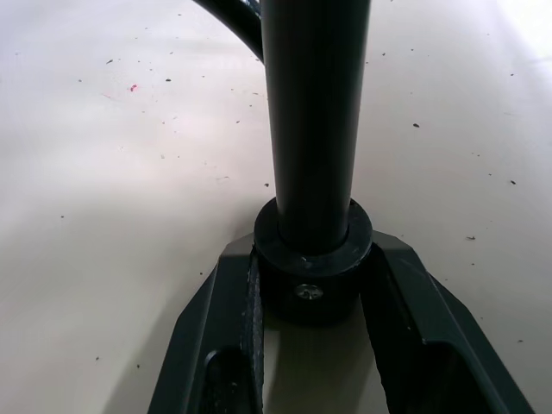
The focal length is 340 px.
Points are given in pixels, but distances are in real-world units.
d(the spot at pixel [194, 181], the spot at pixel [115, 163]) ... 3.5 cm.
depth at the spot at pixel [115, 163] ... 13.4 cm.
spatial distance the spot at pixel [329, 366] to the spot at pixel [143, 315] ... 5.2 cm.
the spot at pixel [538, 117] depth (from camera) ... 14.8 cm.
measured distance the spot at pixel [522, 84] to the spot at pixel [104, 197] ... 19.6 cm.
